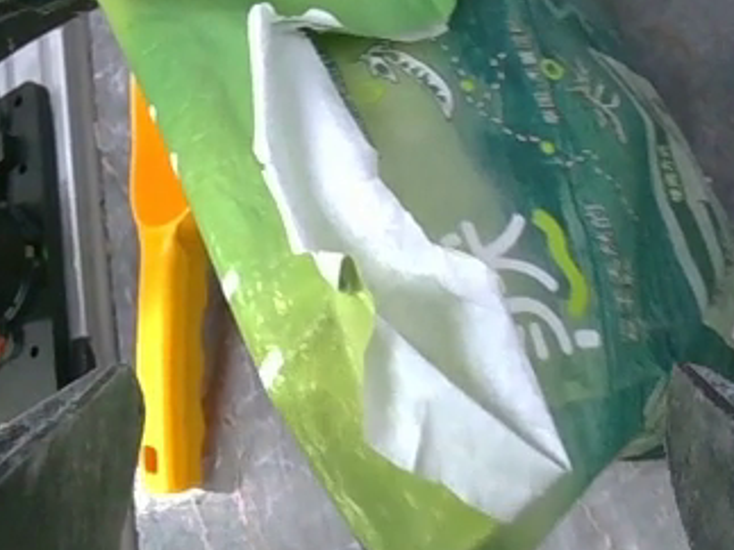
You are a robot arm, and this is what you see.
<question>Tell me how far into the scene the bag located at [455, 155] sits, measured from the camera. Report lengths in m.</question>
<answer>Approximately 0.195 m.</answer>
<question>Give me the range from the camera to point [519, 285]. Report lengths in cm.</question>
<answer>It's about 19.1 cm away.</answer>
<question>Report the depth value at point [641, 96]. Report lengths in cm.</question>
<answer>25.1 cm from the camera.</answer>
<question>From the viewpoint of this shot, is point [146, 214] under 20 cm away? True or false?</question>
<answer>false</answer>
